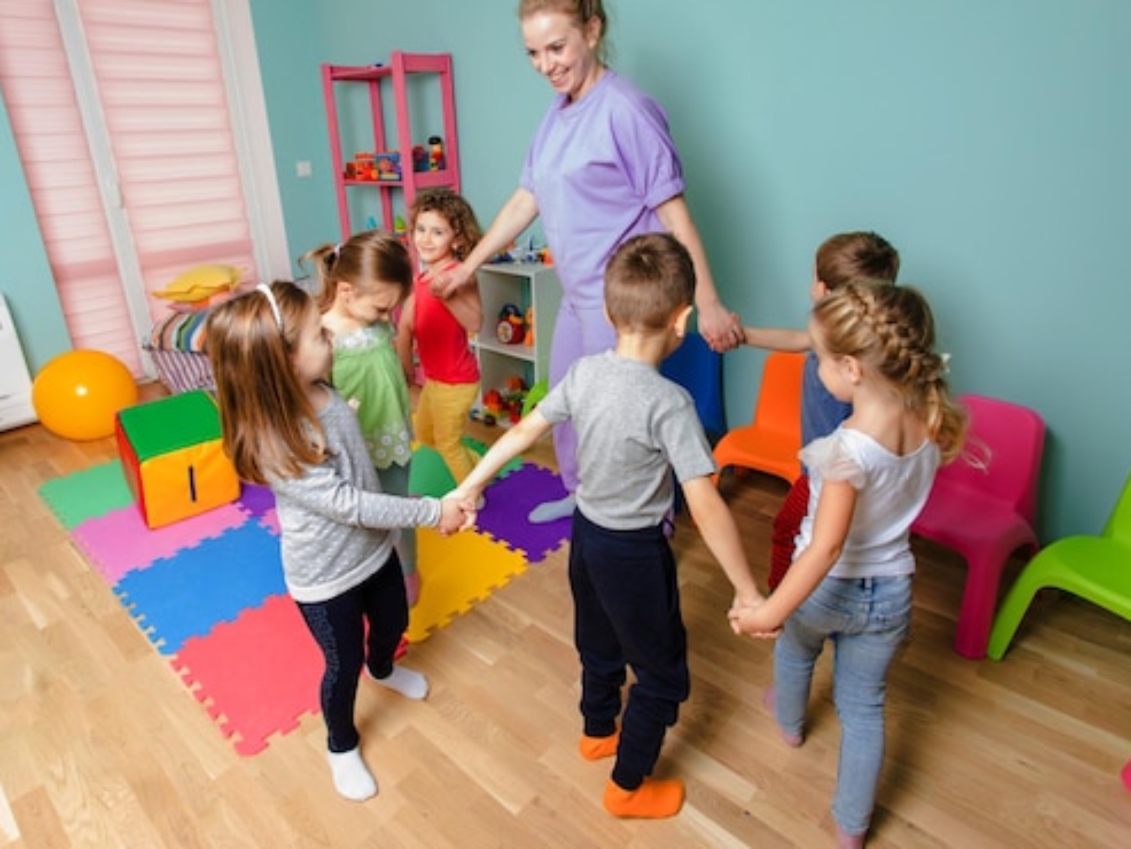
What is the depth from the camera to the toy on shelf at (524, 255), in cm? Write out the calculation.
Edge pixels: (489, 259), (553, 261)
Real size across the line of sight ≈ 27.7 cm
Apparent size = √((553 − 489)² + (261 − 259)²) = 64 px
Focal length ≈ 700 px
Depth = focal length × real size ÷ apparent size = 700 × 27.7 ÷ 64 = 303.0 cm
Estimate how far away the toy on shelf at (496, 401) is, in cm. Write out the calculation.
Edge pixels: (472, 408), (524, 407)
Real size across the line of sight ≈ 23.3 cm
Apparent size = √((524 − 472)² + (408 − 407)²) = 52 px
Depth = focal length × real size ÷ apparent size = 700 × 23.3 ÷ 52 = 313.7 cm
